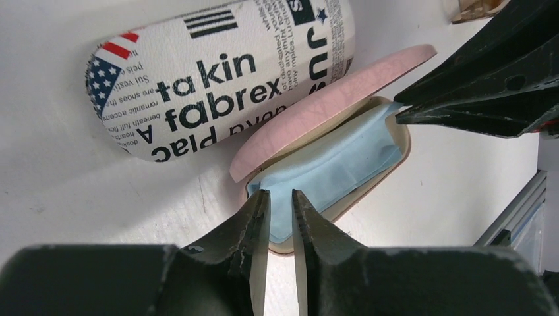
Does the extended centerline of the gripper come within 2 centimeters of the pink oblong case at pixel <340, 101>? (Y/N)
N
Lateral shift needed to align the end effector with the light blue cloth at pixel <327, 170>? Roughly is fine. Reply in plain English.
Taken left-right from the claw, the light blue cloth at pixel <327, 170> is located 3 centimeters right.
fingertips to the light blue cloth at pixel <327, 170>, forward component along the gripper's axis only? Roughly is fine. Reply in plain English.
The along-axis distance from the fingertips to the light blue cloth at pixel <327, 170> works out to 5 centimeters.
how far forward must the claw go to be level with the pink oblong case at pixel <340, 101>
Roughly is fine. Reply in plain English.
In the gripper's forward direction, the gap from the tips to the pink oblong case at pixel <340, 101> measures 3 centimeters.
